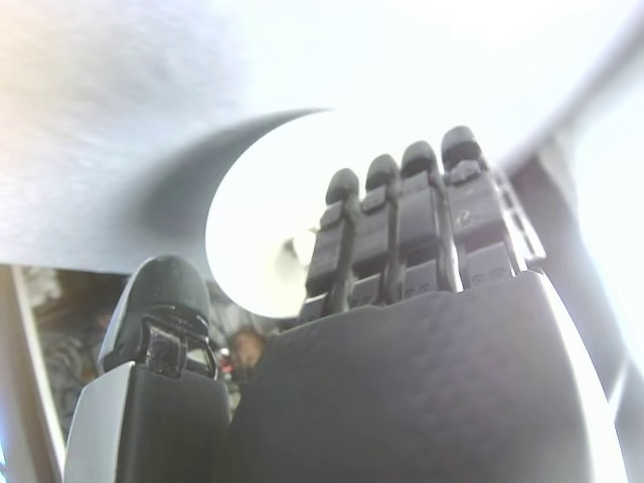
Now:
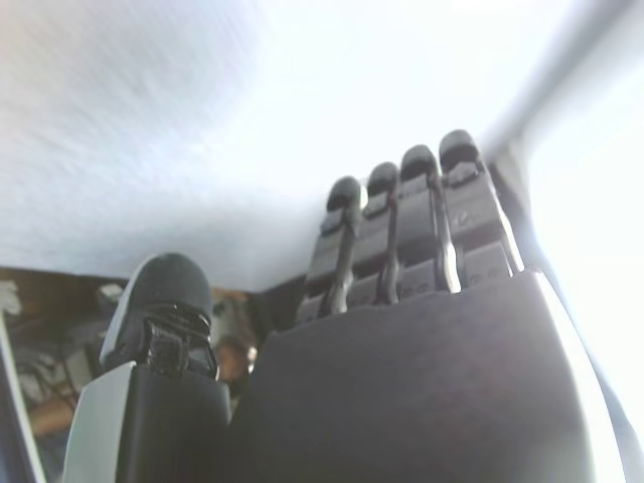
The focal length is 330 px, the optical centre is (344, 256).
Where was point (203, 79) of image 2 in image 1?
[229, 62]
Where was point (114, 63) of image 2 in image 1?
[128, 43]
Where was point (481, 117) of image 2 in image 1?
[531, 104]
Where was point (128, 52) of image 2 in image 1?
[143, 29]
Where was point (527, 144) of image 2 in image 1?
[578, 135]
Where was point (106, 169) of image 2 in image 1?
[124, 164]
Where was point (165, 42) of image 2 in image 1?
[186, 16]
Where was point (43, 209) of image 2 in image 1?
[61, 207]
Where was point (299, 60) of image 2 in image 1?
[338, 38]
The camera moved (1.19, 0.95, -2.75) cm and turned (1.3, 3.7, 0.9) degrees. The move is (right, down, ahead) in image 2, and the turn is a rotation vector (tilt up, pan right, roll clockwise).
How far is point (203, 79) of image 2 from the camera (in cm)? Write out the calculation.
Match in image 1: (229, 62)
Lens distortion: small
Without the rotation = (229, 62) rotated by (-1.3, -3.7, -0.9) degrees = (203, 69)
Shift in y = 69 - 79 = -10 px
Pixels from centre = 69 - 256 = -187 px
Depth = (focal length * move down - pixels from centre * move ahead) / shift = (330 * 0.95 - (-187) * (-2.75)) / (-10) = (313.5 - 514.25) / (-10) = -200.75 / (-10) = 20.1 cm
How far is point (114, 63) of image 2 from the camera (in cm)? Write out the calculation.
Match in image 1: (128, 43)
Lens distortion: small
Without the rotation = (128, 43) rotated by (-1.3, -3.7, -0.9) degrees = (96, 48)
Shift in x = 96 - 114 = -18 px
Pixels from centre = 96 - 344 = -248 px
Depth = (focal length * move right - pixels from centre * move ahead) / shift = (330 * 1.19 - (-248) * (-2.75)) / (-18) = (392.7 - 682) / (-18) = -289.3 / (-18) = 16.1 cm
